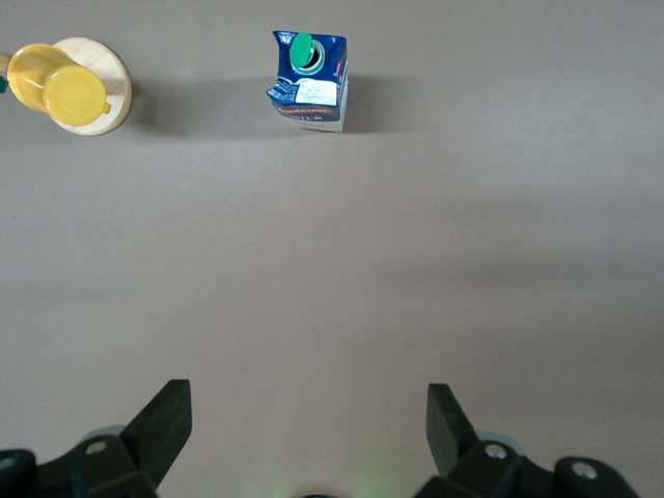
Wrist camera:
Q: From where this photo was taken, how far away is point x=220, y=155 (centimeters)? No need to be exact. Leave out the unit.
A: 59
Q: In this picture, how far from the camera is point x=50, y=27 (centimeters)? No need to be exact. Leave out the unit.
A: 56
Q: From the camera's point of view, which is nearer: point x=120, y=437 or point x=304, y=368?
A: point x=120, y=437
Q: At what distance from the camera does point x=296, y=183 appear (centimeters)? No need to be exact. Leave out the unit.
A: 60
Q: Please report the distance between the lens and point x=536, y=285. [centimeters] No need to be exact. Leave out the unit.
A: 62
